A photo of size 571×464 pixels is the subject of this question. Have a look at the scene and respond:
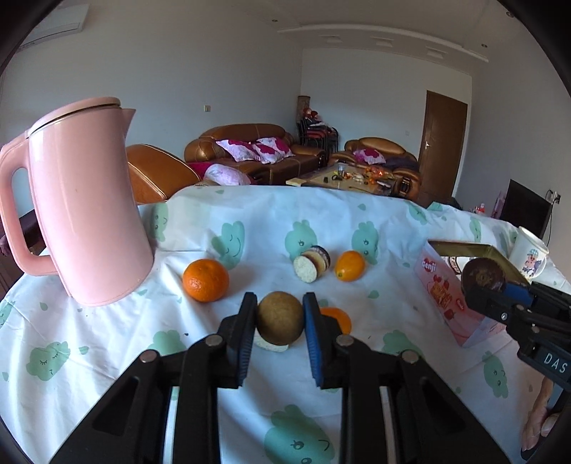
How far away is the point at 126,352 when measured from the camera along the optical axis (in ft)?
0.459

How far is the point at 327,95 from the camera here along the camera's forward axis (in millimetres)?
3635

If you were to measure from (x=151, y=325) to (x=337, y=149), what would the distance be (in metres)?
4.563

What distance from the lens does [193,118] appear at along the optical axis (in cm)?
216.4

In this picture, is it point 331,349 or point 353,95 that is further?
point 353,95

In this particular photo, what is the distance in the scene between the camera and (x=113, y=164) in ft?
0.528

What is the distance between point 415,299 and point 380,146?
3957 mm

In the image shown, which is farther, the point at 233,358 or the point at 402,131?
the point at 402,131

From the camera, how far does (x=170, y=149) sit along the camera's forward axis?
207.5cm

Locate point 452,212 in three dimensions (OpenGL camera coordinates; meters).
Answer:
(0.330, 0.060, -0.315)

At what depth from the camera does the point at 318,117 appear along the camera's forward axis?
12.648 ft

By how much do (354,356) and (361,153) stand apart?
12.356 ft

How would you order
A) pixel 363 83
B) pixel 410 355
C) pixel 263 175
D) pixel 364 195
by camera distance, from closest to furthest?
pixel 410 355 < pixel 364 195 < pixel 263 175 < pixel 363 83

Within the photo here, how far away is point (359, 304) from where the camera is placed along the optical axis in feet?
0.710

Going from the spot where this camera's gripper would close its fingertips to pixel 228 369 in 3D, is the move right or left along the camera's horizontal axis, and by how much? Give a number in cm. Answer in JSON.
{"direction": "left", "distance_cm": 1.8}

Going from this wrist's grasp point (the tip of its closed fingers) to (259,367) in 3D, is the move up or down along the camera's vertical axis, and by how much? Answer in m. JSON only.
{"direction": "down", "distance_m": 0.062}

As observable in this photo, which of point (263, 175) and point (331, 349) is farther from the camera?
point (263, 175)

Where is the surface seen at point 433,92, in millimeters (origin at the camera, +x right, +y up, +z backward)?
(2932, 2896, -2590)

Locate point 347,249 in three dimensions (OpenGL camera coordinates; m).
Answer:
(0.094, -0.007, -0.290)

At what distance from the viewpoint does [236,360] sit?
0.230 ft

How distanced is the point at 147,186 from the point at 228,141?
1600mm

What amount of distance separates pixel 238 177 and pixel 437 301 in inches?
49.11

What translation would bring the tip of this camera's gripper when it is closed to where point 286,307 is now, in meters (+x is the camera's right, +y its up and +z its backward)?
(0.004, 0.004, 0.026)

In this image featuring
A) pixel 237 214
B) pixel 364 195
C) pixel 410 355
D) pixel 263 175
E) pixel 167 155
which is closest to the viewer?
pixel 410 355

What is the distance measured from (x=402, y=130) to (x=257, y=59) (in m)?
2.917

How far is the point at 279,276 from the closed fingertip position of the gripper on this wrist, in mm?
119

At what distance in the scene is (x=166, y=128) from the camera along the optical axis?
1.915 meters
